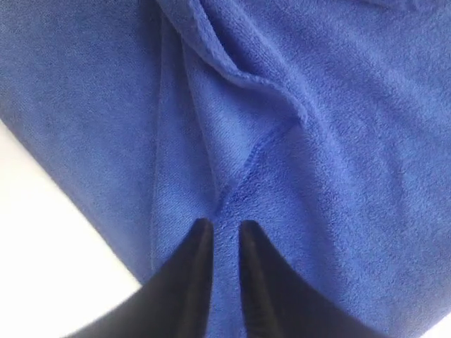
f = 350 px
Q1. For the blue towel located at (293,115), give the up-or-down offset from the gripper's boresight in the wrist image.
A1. up: 0.9 inches

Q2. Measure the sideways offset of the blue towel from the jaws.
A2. right: 1.6 inches

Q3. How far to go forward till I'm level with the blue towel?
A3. 3.6 inches

